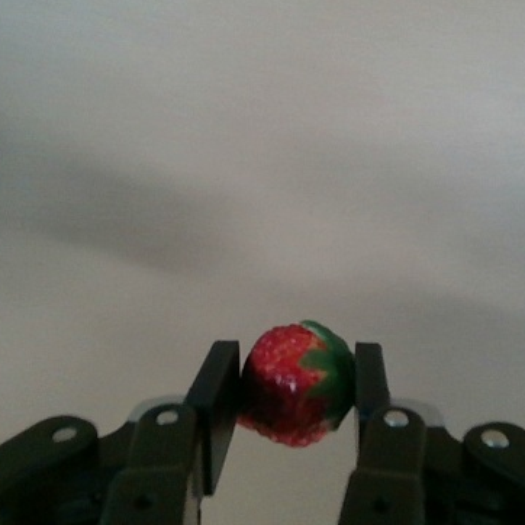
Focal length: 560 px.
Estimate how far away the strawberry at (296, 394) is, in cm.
14.1
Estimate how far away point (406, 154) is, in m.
0.26
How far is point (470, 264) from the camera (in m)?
0.28
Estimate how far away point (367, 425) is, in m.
0.12
